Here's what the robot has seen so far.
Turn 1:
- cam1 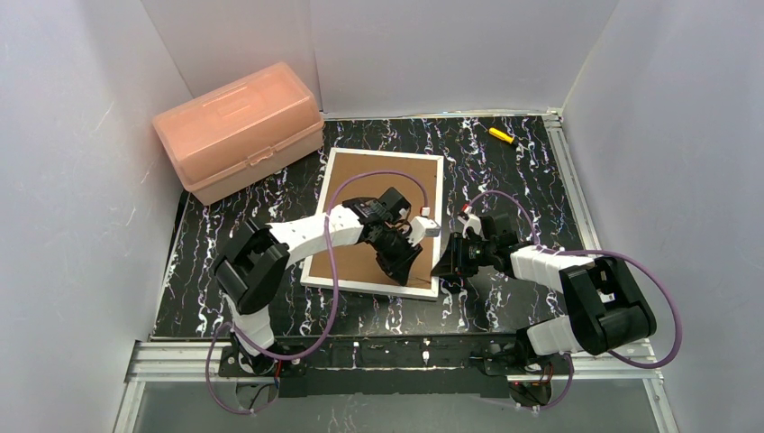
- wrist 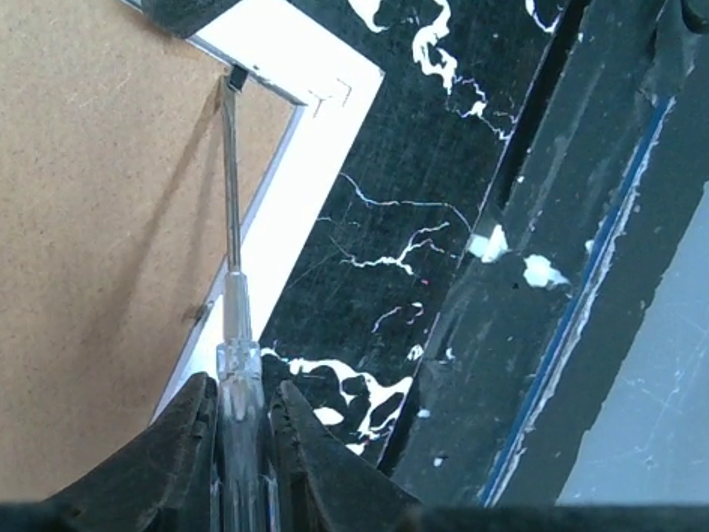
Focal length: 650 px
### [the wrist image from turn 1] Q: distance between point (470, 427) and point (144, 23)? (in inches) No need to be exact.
8 inches

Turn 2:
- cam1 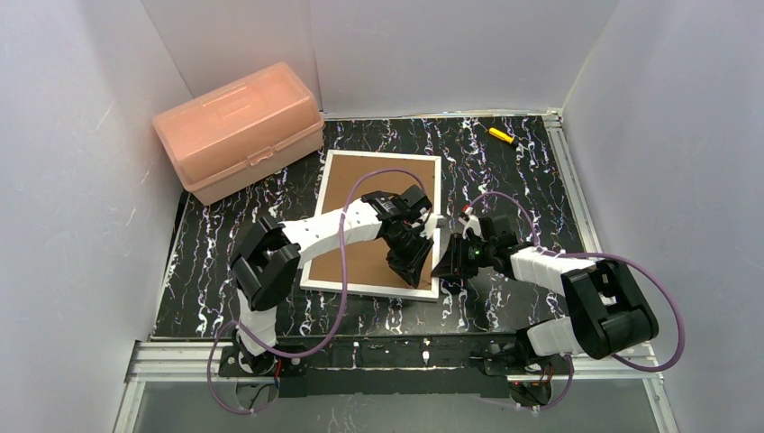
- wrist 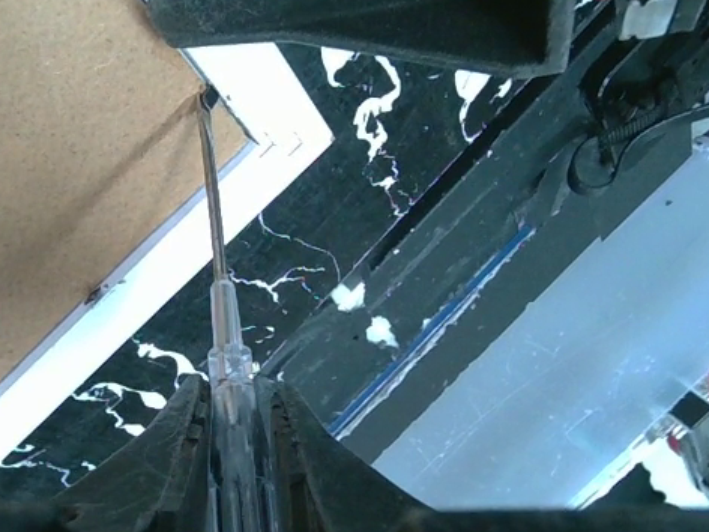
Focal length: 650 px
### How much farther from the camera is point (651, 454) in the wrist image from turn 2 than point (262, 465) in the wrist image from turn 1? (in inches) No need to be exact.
25 inches

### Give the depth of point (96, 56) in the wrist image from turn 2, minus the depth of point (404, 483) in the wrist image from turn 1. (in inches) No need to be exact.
-5 inches

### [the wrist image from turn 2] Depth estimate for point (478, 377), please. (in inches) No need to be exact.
15 inches

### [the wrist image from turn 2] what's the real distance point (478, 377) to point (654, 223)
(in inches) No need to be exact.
5 inches

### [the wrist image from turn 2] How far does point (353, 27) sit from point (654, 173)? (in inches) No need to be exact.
11 inches

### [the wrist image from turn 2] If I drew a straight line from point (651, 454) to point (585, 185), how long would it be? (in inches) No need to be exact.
21 inches

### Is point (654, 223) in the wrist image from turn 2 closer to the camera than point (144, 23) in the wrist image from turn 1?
Nope

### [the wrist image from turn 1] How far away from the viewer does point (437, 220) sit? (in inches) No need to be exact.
9 inches

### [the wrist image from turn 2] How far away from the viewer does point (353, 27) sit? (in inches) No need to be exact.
5 inches

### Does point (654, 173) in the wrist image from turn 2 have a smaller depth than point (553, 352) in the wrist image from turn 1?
Nope

